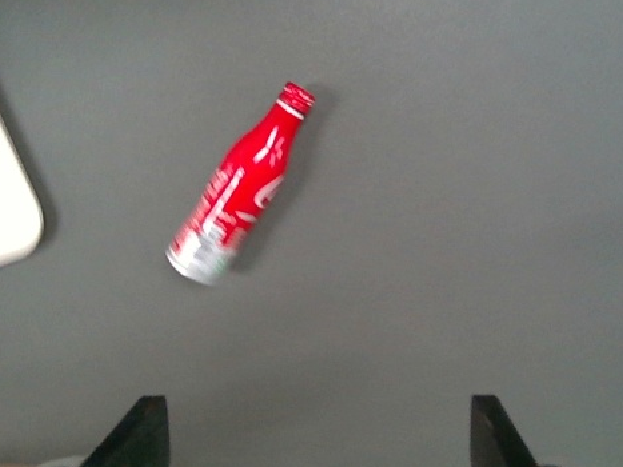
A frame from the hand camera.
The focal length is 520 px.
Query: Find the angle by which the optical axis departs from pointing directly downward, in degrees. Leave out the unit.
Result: 12
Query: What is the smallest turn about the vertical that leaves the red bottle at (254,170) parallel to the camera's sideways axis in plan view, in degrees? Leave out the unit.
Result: 56
